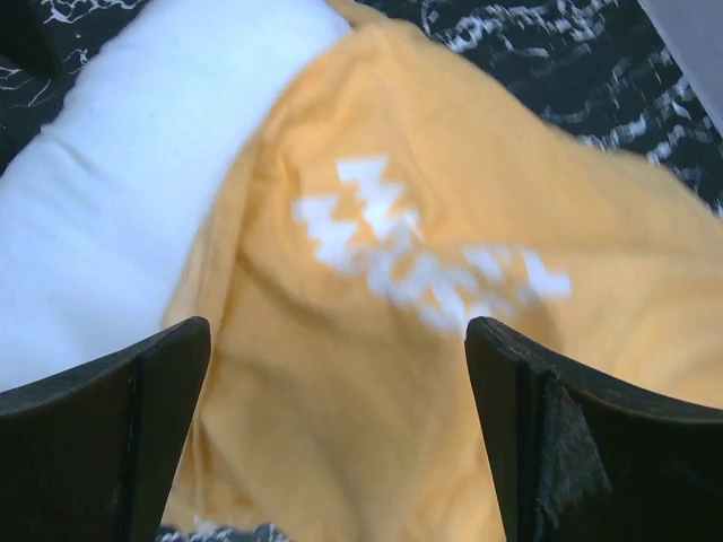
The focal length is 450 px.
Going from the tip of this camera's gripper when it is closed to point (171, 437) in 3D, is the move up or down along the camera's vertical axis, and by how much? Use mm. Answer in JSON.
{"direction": "down", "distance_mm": 27}

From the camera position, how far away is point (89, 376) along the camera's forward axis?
3.50 inches

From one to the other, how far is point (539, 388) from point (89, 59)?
45.4cm

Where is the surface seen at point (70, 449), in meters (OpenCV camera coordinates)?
(-0.050, 0.030, 0.076)

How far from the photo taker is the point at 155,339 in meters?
0.116

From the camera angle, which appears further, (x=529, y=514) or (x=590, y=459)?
(x=529, y=514)

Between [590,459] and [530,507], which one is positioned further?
[530,507]

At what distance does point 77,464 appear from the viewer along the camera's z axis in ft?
0.255

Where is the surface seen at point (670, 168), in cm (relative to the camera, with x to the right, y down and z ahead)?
(30.4, -10.5, 43.3)

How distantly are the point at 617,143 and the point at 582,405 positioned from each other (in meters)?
0.437

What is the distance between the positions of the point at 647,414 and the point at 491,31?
0.453m

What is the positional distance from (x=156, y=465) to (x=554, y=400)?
9.4cm

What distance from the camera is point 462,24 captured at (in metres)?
0.423

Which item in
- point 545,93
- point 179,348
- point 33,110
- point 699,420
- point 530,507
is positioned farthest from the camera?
point 545,93

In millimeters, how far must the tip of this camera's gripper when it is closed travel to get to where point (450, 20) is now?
388

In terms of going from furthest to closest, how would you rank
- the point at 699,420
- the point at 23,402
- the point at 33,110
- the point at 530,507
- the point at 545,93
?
the point at 545,93, the point at 33,110, the point at 530,507, the point at 23,402, the point at 699,420

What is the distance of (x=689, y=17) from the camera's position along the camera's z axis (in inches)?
16.75

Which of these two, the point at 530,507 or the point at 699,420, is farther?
the point at 530,507

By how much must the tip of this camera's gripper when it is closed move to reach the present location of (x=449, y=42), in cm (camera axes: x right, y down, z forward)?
(9.1, -23.9, 27.1)

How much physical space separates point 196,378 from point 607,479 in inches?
4.43

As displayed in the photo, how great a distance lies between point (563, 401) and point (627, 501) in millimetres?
20

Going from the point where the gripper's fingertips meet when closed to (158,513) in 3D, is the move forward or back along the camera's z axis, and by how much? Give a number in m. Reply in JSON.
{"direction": "back", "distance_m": 0.039}

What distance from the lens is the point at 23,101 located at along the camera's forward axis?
376 mm

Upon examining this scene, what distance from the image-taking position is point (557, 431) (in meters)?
0.087

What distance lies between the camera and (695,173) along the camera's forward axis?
435 millimetres

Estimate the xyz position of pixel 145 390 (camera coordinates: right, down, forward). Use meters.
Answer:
(-0.050, 0.027, 0.103)

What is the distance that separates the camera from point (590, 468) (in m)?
0.075
